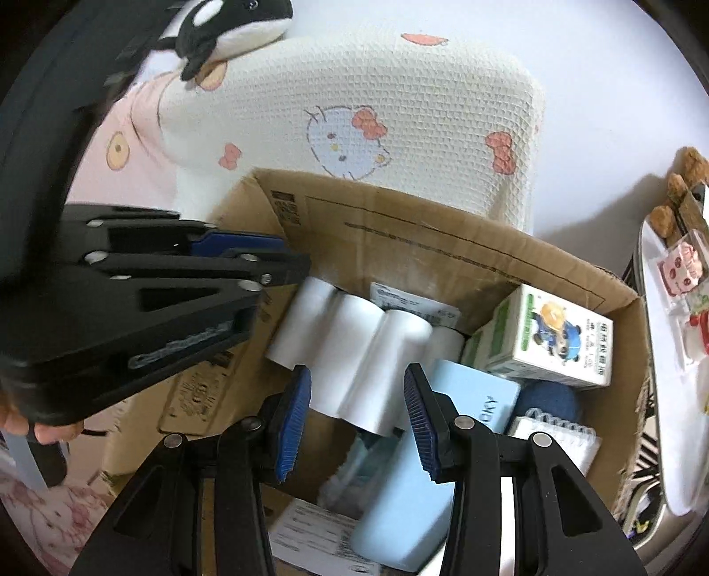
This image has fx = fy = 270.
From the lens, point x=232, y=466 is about 54 mm away.
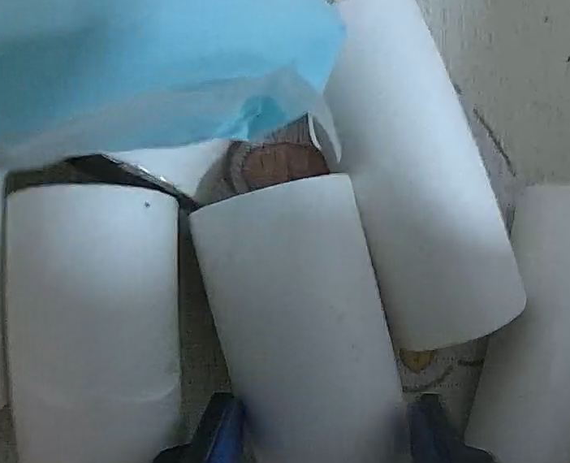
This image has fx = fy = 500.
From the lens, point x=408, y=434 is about 111 mm away.
